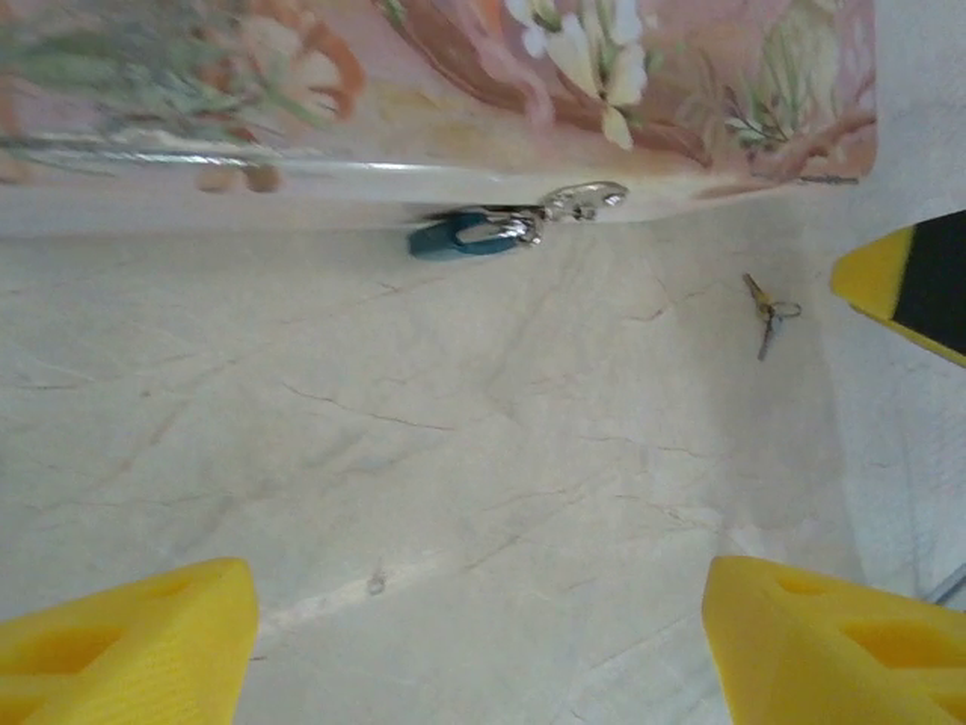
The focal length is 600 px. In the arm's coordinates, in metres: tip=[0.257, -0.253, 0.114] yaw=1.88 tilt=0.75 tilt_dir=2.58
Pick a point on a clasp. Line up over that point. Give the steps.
Clasp: pixel (581, 201)
Going straight down, the gripper lands at: (284, 488)
Error right in the image ≈ 0.041 m
Error up in the image ≈ 0.071 m
Image right, in the arm's axes = (cos(yaw), sin(yaw)) = (cos(1.88), sin(1.88)) = (-0.304, 0.953)
Image up, in the arm's axes = (-sin(yaw), cos(yaw)) = (-0.953, -0.304)
Move = error right × image right + error up × image up = 0.041 × (-0.304, 0.953) + 0.071 × (-0.953, -0.304) = (-0.080, 0.017) m
Target = tip + move = (0.257, -0.253) + (-0.080, 0.017) = (0.177, -0.236) m
Distance to move = √((-0.080)² + 0.017²) = 0.082 m
Already lined up (within 0.02 m)? 0.082 ≥ 0.02, so no
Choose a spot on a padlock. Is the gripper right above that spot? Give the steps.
Padlock: pixel (470, 233)
Going straight down, the gripper lands at: (284, 488)
Error right in the image ≈ 0.034 m
Error up in the image ≈ 0.069 m
Image right, in the arm's axes = (cos(yaw), sin(yaw)) = (cos(1.88), sin(1.88)) = (-0.304, 0.953)
Image up, in the arm's axes = (-sin(yaw), cos(yaw)) = (-0.953, -0.304)
Move = error right × image right + error up × image up = 0.034 × (-0.304, 0.953) + 0.069 × (-0.953, -0.304) = (-0.076, 0.011) m
Target = tip + move = (0.257, -0.253) + (-0.076, 0.011) = (0.181, -0.242) m
Distance to move = √((-0.076)² + 0.011²) = 0.077 m
Lined up (within 0.02 m)? 0.077 ≥ 0.02, so no
